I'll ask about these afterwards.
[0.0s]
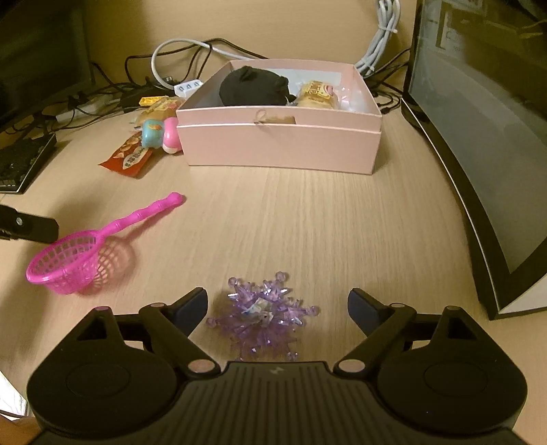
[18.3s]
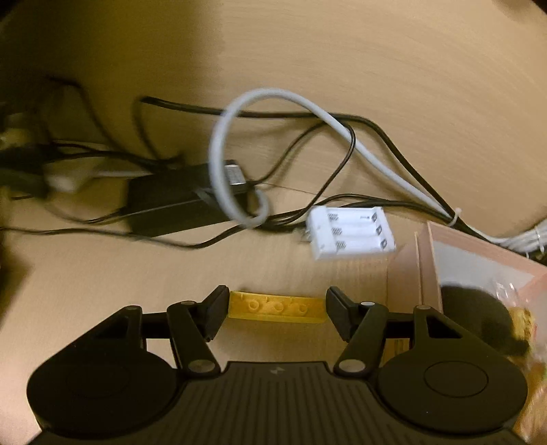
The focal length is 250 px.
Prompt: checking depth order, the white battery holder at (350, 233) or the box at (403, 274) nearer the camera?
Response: Of the white battery holder at (350, 233) and the box at (403, 274), the one in front from the camera's view is the box.

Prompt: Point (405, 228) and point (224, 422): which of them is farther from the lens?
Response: For point (405, 228) versus point (224, 422), the deeper object is point (405, 228).

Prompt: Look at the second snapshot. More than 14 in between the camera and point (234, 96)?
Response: No

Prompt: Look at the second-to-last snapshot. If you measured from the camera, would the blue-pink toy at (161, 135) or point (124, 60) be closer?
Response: Of the blue-pink toy at (161, 135) and point (124, 60), nearest the camera position is the blue-pink toy at (161, 135).

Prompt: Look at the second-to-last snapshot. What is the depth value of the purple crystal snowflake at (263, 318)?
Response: The distance between the lens and the purple crystal snowflake at (263, 318) is 6.2 in.

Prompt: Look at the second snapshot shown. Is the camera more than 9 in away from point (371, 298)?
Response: No

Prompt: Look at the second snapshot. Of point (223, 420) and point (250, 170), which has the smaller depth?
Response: Weighing point (223, 420) against point (250, 170) for camera distance, the nearer is point (223, 420).

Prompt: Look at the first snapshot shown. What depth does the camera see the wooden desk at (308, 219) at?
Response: The wooden desk at (308, 219) appears at a camera distance of 8.2 in.

